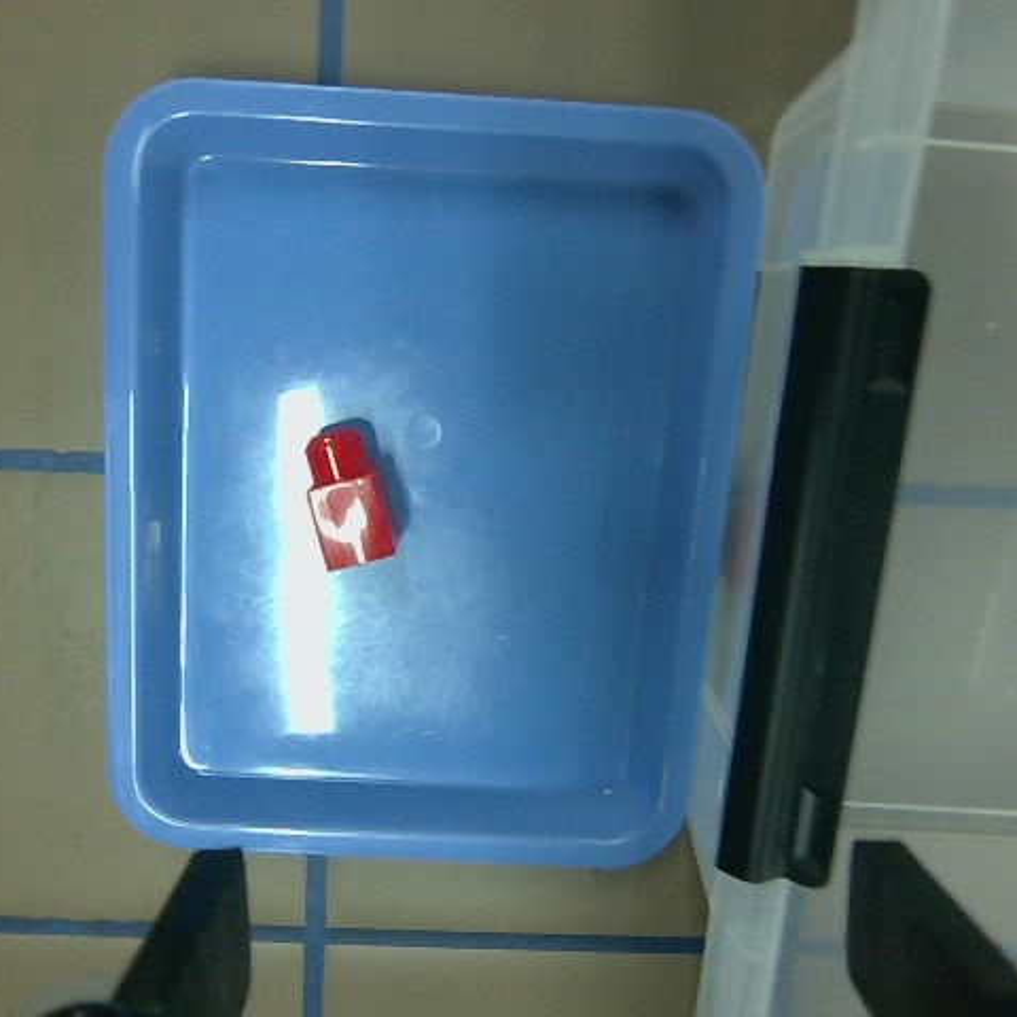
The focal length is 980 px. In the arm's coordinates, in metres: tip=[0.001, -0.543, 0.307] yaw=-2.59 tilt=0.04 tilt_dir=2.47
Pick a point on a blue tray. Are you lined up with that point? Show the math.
Blue tray: at (505, 284)
Where the gripper would land: (489, 545)
Error right in the picture ~ 0.009 m
Error up in the picture ~ 0.115 m
Picture right, in the arm's axes = (cos(yaw), sin(yaw)) = (cos(-2.59), sin(-2.59)) = (-0.852, -0.524)
Picture up, in the arm's axes = (-sin(yaw), cos(yaw)) = (0.524, -0.852)
Move = error right * picture right + error up * picture up = 0.009 * (-0.852, -0.524) + 0.115 * (0.524, -0.852) = (0.053, -0.103) m
New position = tip + move = (0.001, -0.543) + (0.053, -0.103) = (0.054, -0.646) m
Distance to move = sqrt(0.053**2 + (-0.103)**2) = 0.116 m
Lined up (within 0.02 m)? 0.116 >= 0.02, so no
